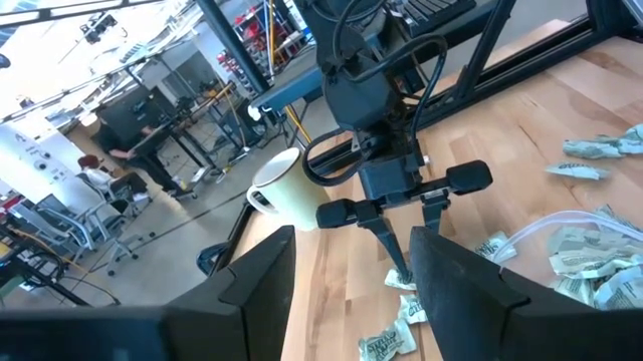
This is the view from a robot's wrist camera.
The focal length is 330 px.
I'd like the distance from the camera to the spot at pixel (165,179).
About 379.4 cm from the camera.
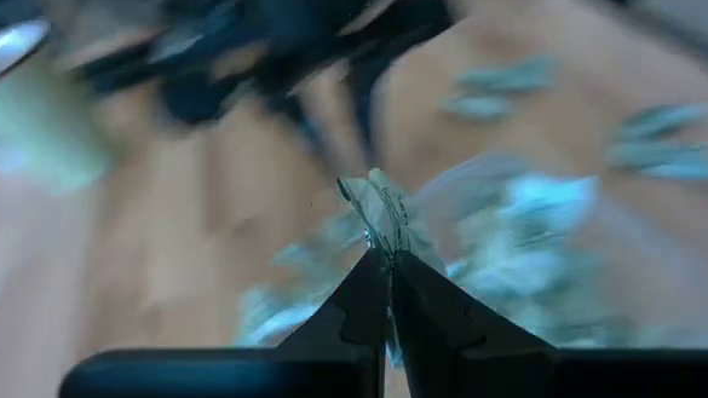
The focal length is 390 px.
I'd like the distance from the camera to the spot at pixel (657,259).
About 21.0 cm from the camera.
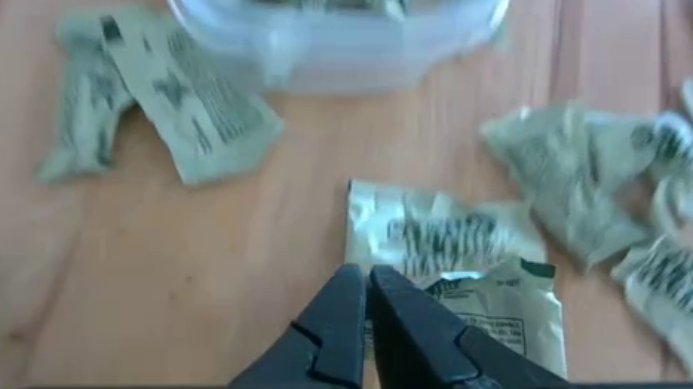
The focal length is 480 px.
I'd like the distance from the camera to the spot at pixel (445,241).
About 14.5 cm from the camera.
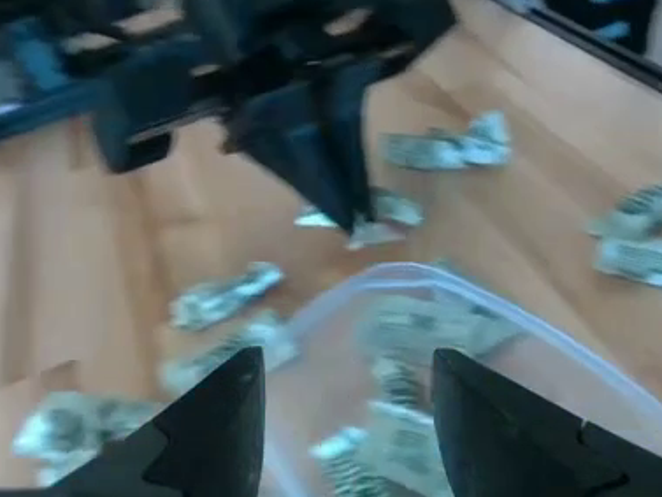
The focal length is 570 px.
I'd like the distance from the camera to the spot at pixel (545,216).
About 28.9 cm from the camera.
